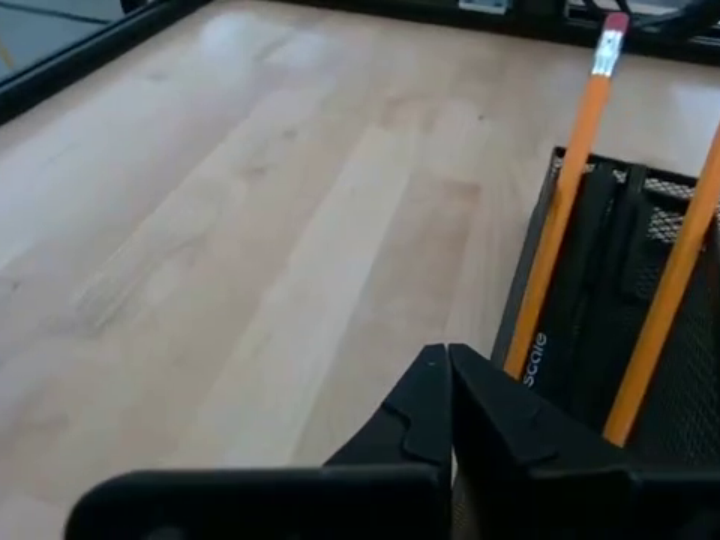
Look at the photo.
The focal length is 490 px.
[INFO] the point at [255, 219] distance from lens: 30.3 centimeters.
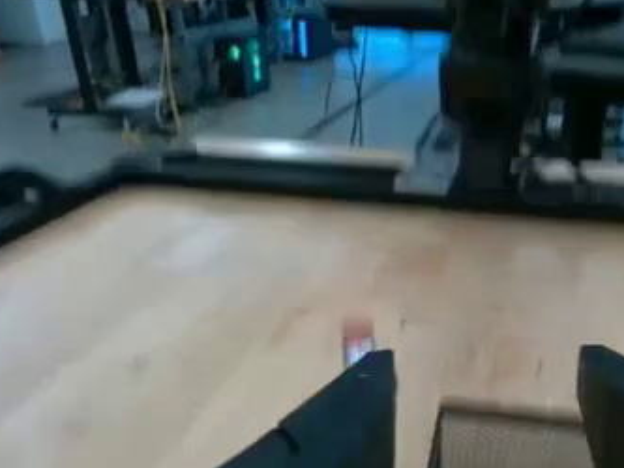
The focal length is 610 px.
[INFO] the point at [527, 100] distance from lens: 48.1 centimeters.
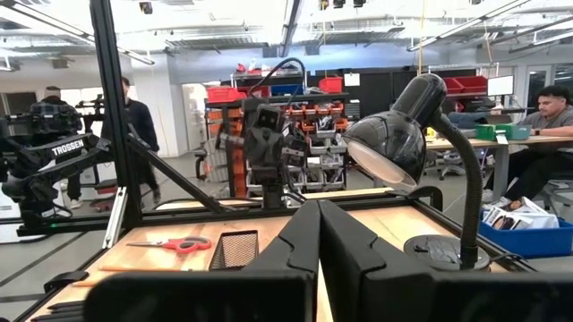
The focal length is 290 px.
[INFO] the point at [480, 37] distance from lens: 470.5 centimeters.
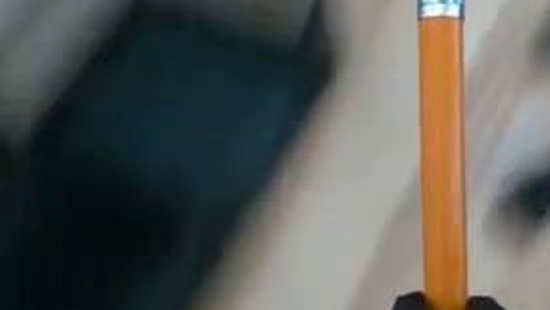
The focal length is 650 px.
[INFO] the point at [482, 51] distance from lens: 27.5 centimeters.
